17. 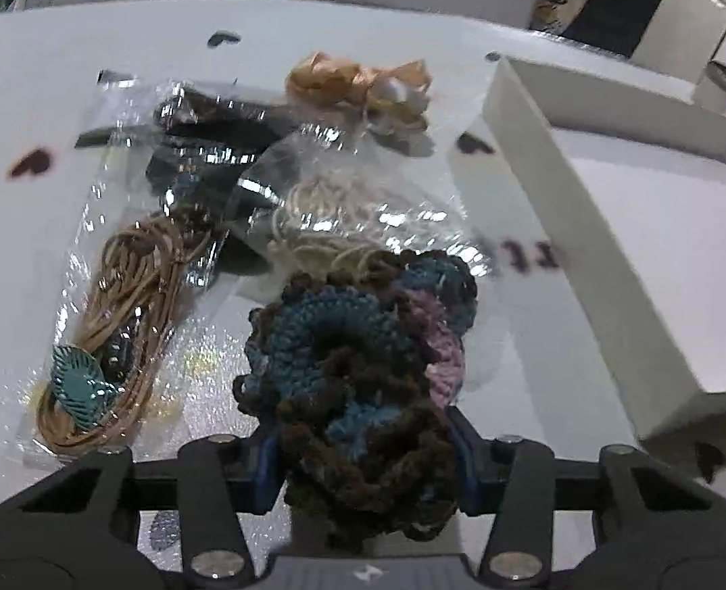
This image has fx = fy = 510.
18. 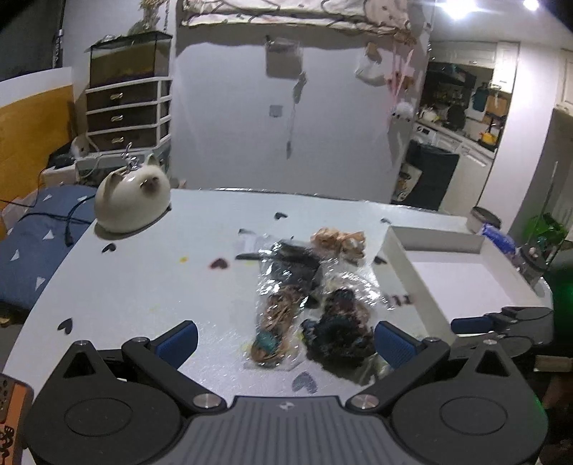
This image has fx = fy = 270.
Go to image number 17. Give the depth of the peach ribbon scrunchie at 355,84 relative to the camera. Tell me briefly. In camera coordinates, the peach ribbon scrunchie at 355,84 has a depth of 31.2 cm.
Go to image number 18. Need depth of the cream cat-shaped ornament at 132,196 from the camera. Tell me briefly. The depth of the cream cat-shaped ornament at 132,196 is 42.8 cm.
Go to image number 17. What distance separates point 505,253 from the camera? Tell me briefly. Point 505,253 lies at roughly 27.7 cm from the camera.
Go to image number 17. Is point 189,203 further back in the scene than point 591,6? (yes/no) no
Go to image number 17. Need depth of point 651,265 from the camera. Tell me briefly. The estimated depth of point 651,265 from the camera is 29.6 cm.
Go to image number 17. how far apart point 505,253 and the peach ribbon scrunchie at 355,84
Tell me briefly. Straight-line distance, point 505,253 to the peach ribbon scrunchie at 355,84: 14.8 cm.
